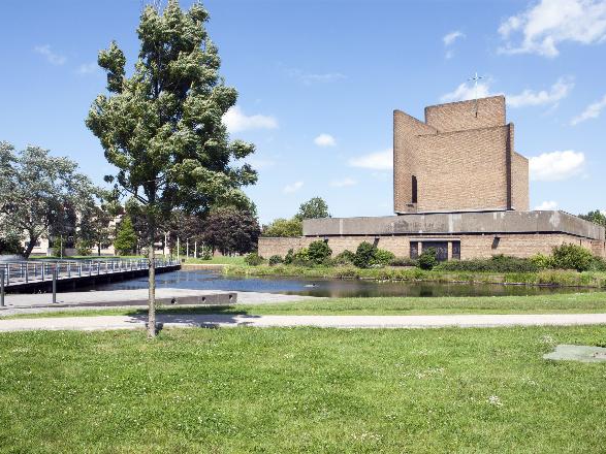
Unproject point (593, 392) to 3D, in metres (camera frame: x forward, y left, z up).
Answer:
(7.67, -4.03, -2.30)

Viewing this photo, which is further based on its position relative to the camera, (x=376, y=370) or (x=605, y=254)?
(x=605, y=254)

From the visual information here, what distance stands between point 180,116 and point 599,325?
1172 cm

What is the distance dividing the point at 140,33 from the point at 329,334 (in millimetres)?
8060

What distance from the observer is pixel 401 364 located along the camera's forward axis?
30.7ft

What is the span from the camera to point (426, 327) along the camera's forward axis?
14014mm

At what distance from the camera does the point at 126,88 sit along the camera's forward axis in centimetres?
1248

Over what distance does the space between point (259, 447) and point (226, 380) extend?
2.64 metres

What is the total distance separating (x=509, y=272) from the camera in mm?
48063

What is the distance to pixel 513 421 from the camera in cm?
659

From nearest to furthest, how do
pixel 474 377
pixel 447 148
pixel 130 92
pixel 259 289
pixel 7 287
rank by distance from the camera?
pixel 474 377 < pixel 130 92 < pixel 7 287 < pixel 259 289 < pixel 447 148

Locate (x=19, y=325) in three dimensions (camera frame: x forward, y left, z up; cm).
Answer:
(1399, 706, -245)

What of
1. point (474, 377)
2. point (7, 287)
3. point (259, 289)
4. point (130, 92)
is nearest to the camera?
point (474, 377)

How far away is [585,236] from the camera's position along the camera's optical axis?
6014 centimetres

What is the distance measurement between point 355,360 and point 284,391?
221cm

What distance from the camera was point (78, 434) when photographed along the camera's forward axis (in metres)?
6.31

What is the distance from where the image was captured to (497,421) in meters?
6.59

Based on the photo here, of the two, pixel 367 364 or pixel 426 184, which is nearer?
pixel 367 364

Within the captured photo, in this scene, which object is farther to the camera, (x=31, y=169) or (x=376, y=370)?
(x=31, y=169)

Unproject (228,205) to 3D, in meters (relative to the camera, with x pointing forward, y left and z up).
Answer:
(13.66, 1.81, 0.52)

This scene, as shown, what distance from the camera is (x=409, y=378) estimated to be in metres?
8.47

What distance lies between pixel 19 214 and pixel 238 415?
65099mm

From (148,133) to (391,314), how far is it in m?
9.35
